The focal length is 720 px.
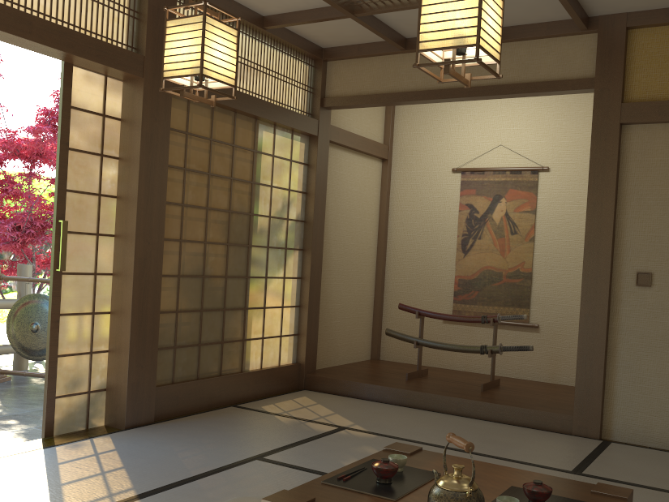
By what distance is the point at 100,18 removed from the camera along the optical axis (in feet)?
14.4

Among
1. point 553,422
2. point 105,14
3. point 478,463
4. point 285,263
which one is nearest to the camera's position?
point 478,463

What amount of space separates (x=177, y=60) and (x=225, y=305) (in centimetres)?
276

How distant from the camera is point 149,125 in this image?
463 cm

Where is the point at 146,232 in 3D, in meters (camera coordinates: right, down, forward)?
(-1.21, -0.12, 4.64)

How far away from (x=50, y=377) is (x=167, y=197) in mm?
1399

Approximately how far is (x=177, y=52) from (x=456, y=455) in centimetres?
284

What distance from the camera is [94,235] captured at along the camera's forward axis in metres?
4.54

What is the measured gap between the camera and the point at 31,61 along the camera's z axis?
1043cm

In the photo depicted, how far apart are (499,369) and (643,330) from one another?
206 centimetres

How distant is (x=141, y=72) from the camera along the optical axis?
4.56 meters

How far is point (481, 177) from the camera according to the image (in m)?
7.01

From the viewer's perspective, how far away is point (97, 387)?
4.61 meters

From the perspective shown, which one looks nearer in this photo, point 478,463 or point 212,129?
point 478,463

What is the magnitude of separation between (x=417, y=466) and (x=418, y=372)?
11.9 feet

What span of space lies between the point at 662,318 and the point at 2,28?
4417 millimetres

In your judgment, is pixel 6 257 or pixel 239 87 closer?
pixel 239 87

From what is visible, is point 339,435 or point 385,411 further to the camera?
point 385,411

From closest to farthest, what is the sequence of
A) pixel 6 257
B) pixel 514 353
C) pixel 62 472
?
1. pixel 62 472
2. pixel 514 353
3. pixel 6 257

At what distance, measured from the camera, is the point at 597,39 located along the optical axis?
5.20 m

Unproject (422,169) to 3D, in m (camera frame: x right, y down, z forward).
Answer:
(0.90, -0.84, 7.37)

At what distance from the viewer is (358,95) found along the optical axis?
6.22 metres

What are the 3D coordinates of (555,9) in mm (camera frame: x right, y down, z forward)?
(1550, -1690, 5067)
